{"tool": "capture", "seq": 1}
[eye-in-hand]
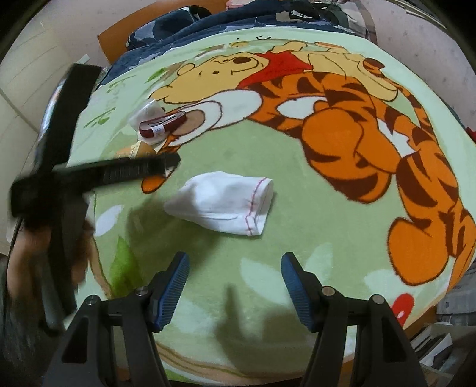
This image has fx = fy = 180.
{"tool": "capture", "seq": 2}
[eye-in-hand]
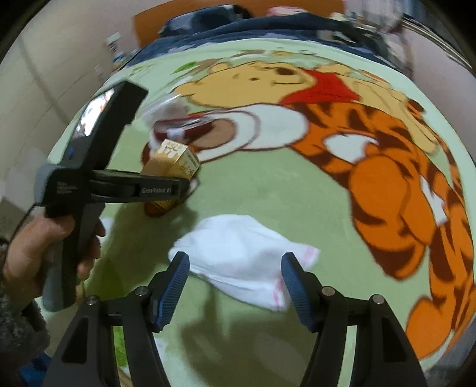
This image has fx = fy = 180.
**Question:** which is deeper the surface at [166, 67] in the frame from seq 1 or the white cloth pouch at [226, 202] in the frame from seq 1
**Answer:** the surface at [166, 67] in the frame from seq 1

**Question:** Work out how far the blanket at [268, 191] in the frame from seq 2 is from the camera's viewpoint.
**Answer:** 0.221 meters

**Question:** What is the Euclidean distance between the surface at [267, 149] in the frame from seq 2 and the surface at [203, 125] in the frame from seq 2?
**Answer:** 0.112 meters

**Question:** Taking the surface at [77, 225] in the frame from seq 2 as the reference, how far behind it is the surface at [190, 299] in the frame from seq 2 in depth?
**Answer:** 0.080 meters

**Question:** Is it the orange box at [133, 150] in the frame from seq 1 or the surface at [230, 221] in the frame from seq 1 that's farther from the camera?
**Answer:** the orange box at [133, 150] in the frame from seq 1

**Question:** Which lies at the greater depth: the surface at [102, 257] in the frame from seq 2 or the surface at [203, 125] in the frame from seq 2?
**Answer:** the surface at [203, 125] in the frame from seq 2

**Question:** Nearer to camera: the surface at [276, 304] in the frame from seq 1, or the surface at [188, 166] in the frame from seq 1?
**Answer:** the surface at [276, 304] in the frame from seq 1

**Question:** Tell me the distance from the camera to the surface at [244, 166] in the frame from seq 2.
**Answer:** 0.244 meters

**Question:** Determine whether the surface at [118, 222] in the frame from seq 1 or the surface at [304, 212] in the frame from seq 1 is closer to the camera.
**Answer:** the surface at [304, 212] in the frame from seq 1

